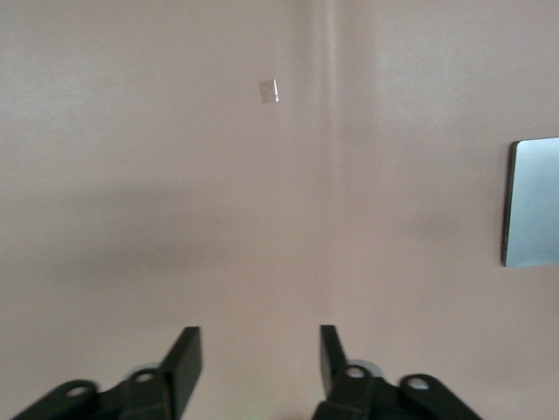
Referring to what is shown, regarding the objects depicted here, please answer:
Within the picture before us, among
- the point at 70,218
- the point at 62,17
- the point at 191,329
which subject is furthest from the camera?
the point at 70,218

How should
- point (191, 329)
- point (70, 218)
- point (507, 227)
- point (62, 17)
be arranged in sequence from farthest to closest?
point (507, 227)
point (70, 218)
point (62, 17)
point (191, 329)

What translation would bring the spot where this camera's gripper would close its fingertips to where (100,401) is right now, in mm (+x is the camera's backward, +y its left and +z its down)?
(56, 48, -2)

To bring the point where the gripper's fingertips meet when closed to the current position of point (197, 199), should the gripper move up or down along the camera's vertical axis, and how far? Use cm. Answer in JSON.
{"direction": "up", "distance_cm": 8.5}

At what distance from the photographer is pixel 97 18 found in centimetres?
44.4

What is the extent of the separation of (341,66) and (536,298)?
525 millimetres

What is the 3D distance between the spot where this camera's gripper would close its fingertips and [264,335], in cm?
43.9

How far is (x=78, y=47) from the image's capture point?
0.452 m

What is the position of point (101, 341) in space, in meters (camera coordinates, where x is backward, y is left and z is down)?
(-0.562, 0.302, 0.214)

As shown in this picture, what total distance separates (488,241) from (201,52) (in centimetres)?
53.7

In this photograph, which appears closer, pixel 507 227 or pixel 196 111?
pixel 196 111

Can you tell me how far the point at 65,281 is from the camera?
1.745 ft

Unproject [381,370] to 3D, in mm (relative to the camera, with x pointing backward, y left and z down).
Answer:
(-611, -180, 284)

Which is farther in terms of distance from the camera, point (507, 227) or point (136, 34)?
point (507, 227)

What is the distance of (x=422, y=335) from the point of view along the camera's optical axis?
0.598m

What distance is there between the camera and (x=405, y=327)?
59.2cm

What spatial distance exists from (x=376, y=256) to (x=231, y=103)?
329 mm

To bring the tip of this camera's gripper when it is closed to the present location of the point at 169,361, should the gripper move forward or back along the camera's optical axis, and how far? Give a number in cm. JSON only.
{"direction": "back", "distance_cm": 3.9}

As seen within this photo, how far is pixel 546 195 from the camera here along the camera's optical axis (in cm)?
54.0

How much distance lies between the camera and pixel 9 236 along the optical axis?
50.9 centimetres

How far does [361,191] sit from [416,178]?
8.9 centimetres

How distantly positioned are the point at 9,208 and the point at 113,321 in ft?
0.759

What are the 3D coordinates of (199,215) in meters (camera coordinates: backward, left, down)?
(-0.519, 0.127, 0.003)

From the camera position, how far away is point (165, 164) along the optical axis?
49.7 cm

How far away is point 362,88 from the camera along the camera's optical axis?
1.597 feet

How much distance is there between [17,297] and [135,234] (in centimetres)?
22.1

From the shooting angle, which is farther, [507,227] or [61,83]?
[507,227]
